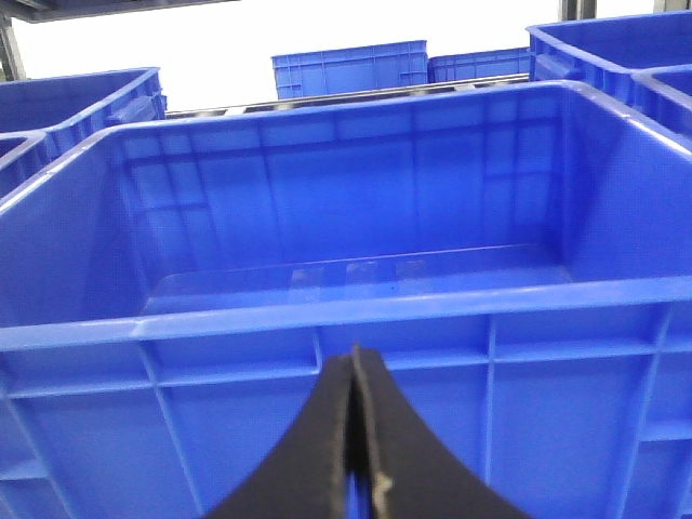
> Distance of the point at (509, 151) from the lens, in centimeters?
Roughly 48.0 centimeters from the viewpoint.
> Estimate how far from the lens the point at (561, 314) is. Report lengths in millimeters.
It's about 199 millimeters away.
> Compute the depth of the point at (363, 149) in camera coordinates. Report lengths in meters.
0.480 meters from the camera.
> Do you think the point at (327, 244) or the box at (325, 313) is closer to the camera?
The box at (325, 313) sits closer.
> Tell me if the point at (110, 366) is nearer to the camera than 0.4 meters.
yep
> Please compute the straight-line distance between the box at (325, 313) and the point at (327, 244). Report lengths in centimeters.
Close to 32.9 centimeters.
